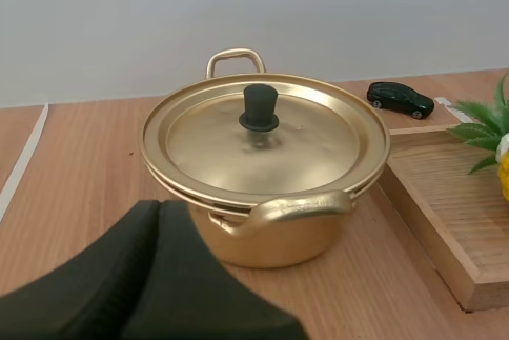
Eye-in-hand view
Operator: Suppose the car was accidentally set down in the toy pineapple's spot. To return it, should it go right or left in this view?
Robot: Left
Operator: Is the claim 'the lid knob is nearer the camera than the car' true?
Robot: Yes
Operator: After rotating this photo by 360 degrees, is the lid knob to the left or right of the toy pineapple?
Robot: Left
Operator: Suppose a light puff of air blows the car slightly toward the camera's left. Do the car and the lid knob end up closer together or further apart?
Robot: Closer together
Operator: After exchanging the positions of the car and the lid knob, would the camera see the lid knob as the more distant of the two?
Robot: Yes
